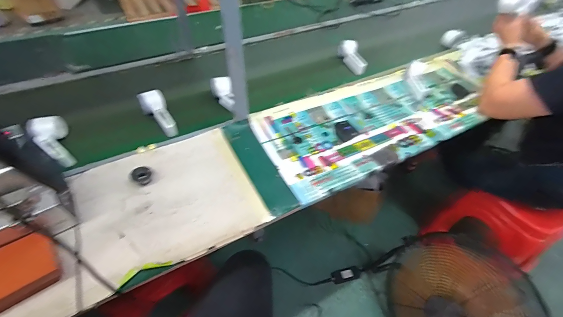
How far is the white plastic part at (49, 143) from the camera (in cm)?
70.1
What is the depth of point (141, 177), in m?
0.637
